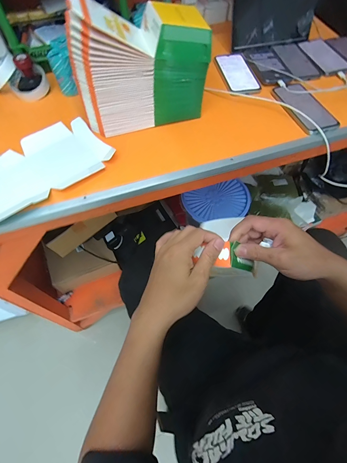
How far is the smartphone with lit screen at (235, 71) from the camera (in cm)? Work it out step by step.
Edges: (226, 55), (249, 93)
Real size: about 11.4 cm
Size in the image = sqrt((249 - 226)^2 + (93 - 55)^2) = 44 px
Focal length: about 250 px
Depth = focal length * real size / size in the image = 250 * 11.4 / 44 = 64.8 cm
